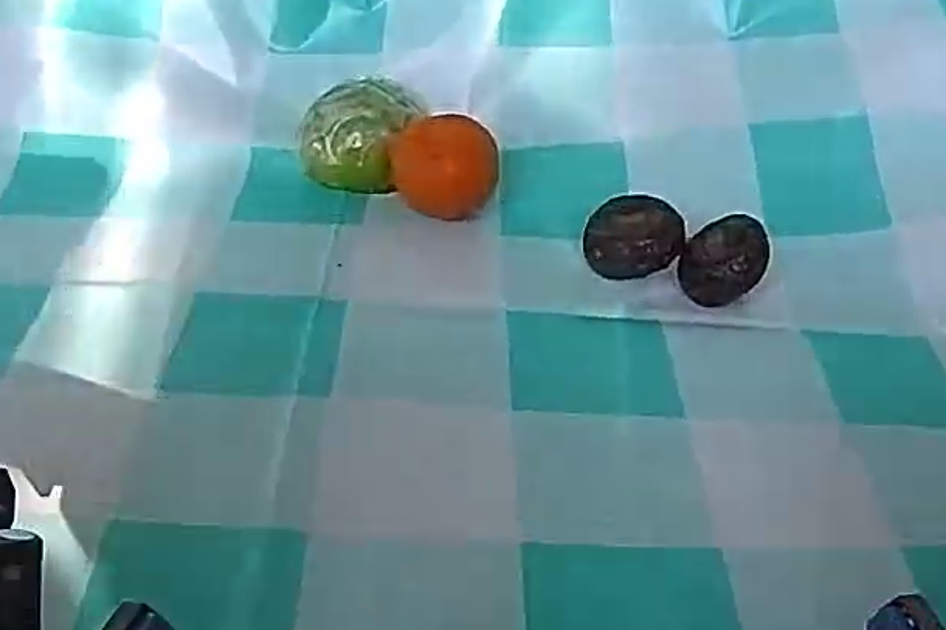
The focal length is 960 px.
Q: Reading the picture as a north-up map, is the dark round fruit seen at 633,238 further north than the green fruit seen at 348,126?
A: No
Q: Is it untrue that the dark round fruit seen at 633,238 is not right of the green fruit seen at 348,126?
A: Yes
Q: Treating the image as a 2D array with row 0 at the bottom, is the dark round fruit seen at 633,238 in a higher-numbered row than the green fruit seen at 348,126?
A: No
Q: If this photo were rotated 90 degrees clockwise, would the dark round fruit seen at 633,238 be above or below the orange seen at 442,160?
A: Below
